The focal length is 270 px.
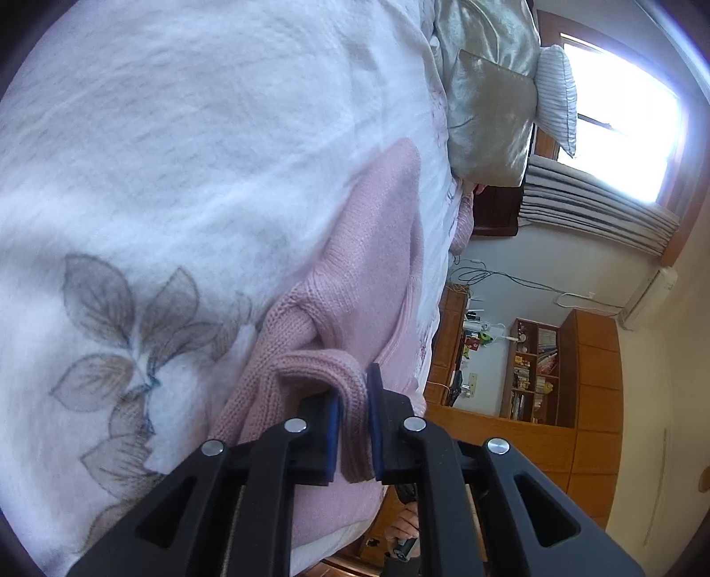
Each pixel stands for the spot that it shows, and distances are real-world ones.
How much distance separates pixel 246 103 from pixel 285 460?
112mm

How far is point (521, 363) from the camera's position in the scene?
2292 millimetres

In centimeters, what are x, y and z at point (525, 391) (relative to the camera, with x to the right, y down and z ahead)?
(160.1, 83.6, 208.8)

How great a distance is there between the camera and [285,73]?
0.076 metres

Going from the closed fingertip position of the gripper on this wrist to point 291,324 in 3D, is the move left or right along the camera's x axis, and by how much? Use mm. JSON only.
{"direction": "left", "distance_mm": 28}

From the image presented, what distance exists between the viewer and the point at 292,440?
0.072m

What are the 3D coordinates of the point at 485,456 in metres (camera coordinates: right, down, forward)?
(0.037, 0.044, 0.062)

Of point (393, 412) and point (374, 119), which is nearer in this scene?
point (393, 412)

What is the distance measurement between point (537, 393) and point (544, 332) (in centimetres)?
70.9

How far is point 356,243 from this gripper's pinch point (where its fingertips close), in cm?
6.8

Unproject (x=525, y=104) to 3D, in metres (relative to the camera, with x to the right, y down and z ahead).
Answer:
(0.501, -0.579, 0.520)

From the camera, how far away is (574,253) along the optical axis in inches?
65.53

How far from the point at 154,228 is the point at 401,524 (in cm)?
56.1

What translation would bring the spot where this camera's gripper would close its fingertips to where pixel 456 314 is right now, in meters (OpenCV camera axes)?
(0.910, 0.074, 2.187)

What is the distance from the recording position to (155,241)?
0.059m

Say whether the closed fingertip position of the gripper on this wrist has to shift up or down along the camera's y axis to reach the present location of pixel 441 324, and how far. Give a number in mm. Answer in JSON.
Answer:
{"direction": "down", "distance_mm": 165}

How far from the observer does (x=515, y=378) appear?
220.3 cm

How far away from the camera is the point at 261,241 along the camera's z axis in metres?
0.099

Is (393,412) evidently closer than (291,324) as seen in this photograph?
Yes

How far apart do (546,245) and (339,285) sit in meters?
2.280

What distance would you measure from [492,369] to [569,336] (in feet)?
2.921

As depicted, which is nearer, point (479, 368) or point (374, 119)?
point (374, 119)

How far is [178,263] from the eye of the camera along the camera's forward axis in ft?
0.222

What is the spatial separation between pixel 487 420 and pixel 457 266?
1344mm

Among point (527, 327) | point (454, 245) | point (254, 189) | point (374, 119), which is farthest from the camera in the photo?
point (527, 327)

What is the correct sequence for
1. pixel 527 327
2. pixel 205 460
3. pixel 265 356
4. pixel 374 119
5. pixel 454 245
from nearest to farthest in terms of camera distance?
pixel 205 460 < pixel 265 356 < pixel 374 119 < pixel 454 245 < pixel 527 327

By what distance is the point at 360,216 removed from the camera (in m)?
0.152
